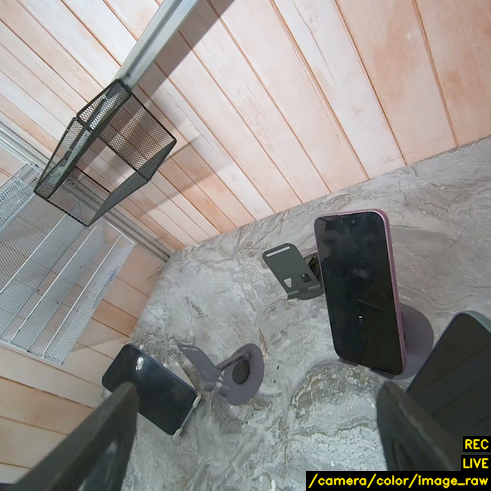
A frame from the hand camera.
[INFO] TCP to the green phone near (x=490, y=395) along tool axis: 4.1 centimeters
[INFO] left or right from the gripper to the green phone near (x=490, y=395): Right
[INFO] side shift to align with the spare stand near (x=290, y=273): 5.5 centimeters right
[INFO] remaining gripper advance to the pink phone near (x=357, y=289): 14.7 centimeters
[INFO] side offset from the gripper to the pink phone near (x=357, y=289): 9.8 centimeters right
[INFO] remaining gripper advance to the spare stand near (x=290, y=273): 27.9 centimeters
